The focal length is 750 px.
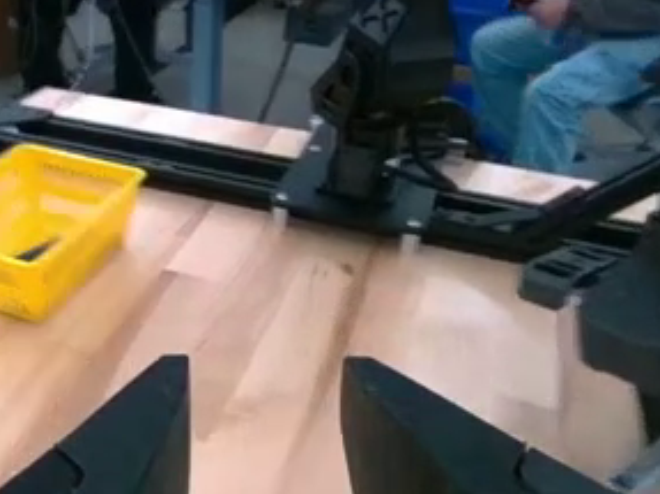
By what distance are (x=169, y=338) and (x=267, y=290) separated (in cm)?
9.0

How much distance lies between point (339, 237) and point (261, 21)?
2.971 m

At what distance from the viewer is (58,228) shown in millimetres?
581

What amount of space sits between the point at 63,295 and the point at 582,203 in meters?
0.385

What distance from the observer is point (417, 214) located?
24.37 inches

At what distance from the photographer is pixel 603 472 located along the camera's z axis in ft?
1.414

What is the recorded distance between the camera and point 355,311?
0.532 m

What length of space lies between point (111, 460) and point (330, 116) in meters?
0.542

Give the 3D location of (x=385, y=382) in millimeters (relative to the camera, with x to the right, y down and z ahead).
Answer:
(7, 17, 96)

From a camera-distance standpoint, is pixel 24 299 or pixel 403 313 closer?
pixel 24 299

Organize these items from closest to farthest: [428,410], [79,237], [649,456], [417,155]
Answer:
[428,410] → [649,456] → [79,237] → [417,155]

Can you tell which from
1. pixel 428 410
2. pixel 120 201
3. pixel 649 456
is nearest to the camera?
pixel 428 410

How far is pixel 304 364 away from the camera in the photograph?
0.474 metres

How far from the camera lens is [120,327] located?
481 mm

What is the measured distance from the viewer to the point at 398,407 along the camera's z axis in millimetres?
87

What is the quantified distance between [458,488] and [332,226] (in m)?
0.560

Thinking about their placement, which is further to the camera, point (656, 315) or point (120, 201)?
point (120, 201)

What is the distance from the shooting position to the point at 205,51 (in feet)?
7.417

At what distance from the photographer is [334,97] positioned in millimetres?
593

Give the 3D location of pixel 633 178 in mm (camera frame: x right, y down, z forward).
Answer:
(210, -48, 568)

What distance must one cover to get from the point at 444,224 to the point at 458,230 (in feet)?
0.039

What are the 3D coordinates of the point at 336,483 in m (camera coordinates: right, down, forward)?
(0.003, 0.124, 0.394)

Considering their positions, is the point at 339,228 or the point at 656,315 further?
the point at 339,228
